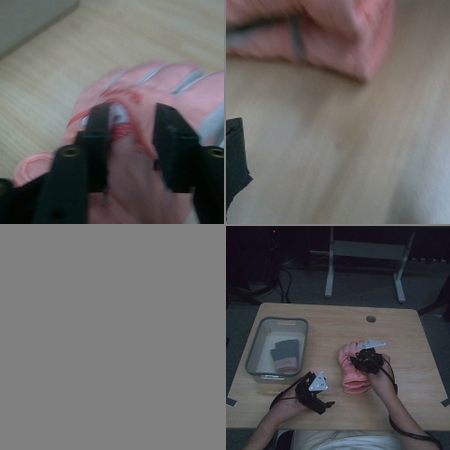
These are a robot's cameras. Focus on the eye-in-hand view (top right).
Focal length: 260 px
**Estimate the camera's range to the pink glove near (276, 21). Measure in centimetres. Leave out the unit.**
17.3

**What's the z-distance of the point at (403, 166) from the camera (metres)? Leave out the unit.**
0.145

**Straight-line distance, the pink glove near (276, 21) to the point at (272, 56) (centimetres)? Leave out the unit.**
2.7

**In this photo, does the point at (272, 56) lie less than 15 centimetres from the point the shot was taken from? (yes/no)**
No.

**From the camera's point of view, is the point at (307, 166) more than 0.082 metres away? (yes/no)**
Yes.

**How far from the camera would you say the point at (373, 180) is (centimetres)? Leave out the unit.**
14.1

